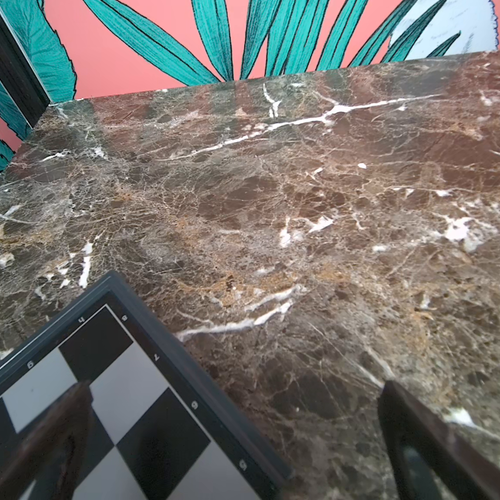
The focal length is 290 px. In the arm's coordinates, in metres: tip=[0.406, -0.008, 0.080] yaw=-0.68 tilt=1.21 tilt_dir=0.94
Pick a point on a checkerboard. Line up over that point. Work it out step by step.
Checkerboard: at (175, 446)
Spot straight below the gripper: (238, 419)
Error right in the picture ≈ -0.024 m
Error up in the picture ≈ -0.007 m
Picture right, in the arm's axes = (cos(yaw), sin(yaw)) = (cos(-0.68), sin(-0.68)) = (0.778, -0.629)
Picture up, in the arm's axes = (-sin(yaw), cos(yaw)) = (0.629, 0.778)
Move = error right × picture right + error up × picture up = -0.024 × (0.778, -0.629) + (-0.007) × (0.629, 0.778) = (-0.023, 0.010) m
Target = tip + move = (0.406, -0.008) + (-0.023, 0.010) = (0.383, 0.002) m
Distance to move = √((-0.023)² + 0.010²) = 0.025 m
Lined up already (within 0.02 m)? 0.025 ≥ 0.02, so no
